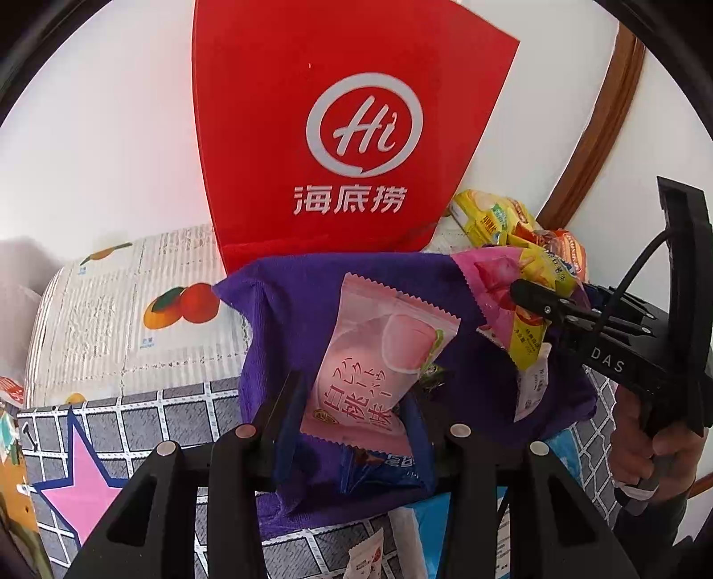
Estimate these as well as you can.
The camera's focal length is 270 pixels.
Prompt: Report the depth difference of point column 406, row 198 with respect to point column 547, row 290.
A: 7.8 cm B: 12.4 cm C: 31.6 cm D: 19.8 cm
Response: A: 7.8 cm

Prompt: What's the depth of point column 369, row 232 in this frame?
A: 25.0 cm B: 54.9 cm
Response: A: 25.0 cm

Prompt: I want to know how far point column 547, row 290 is from point column 369, row 232.
A: 29.2 cm B: 91.9 cm C: 51.8 cm D: 16.4 cm
Response: D: 16.4 cm

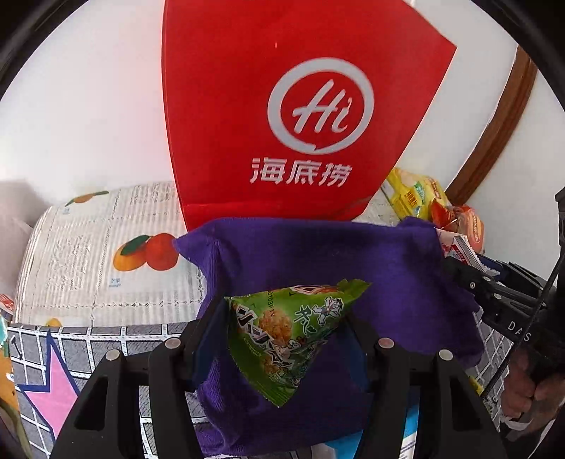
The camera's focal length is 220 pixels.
Prompt: Report the depth difference of point column 321, row 425 with respect to point column 308, row 69.
A: 3.2 cm B: 0.7 cm C: 1.5 cm
Response: A: 3.2 cm

Prompt: What's the depth of point column 414, row 329 in this frame?
A: 21.1 cm B: 51.0 cm C: 32.8 cm
Response: A: 21.1 cm

Prompt: I want to know how far point column 308, row 69 is from point column 321, row 425.
A: 9.9 cm B: 27.1 cm C: 16.4 cm
Response: B: 27.1 cm

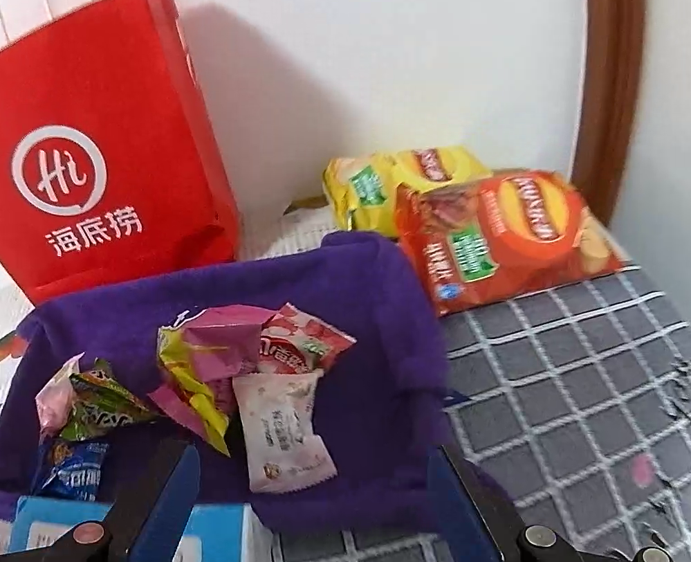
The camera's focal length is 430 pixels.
Prompt: What's the depth of point column 111, row 289 in this frame?
A: 52.0 cm B: 22.6 cm C: 34.3 cm
Response: C: 34.3 cm

Prompt: I want to know how far point column 70, row 320 is from point column 627, row 362.
A: 77.0 cm B: 48.6 cm C: 194.0 cm D: 122.2 cm
Response: B: 48.6 cm

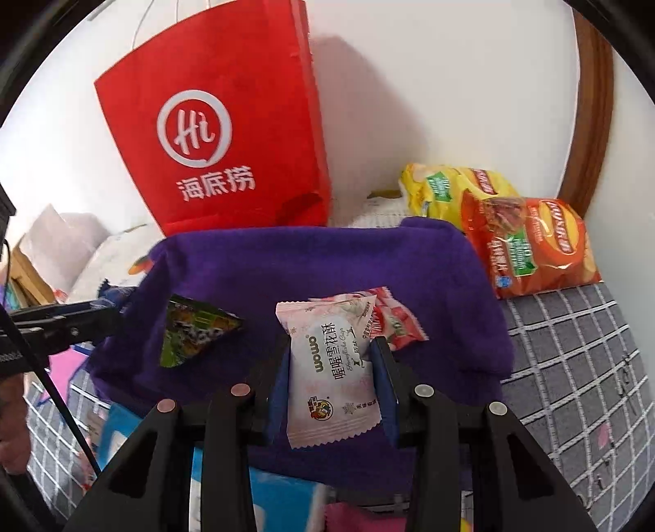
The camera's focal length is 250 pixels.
Prompt: What's the depth of point column 427, row 314 in this frame?
A: 19.7 cm B: 65.3 cm C: 35.8 cm
Response: A: 19.7 cm

Prompt: I want to know how far point column 390, row 261 is from point column 419, row 299.
A: 9.6 cm B: 4.7 cm
Response: B: 4.7 cm

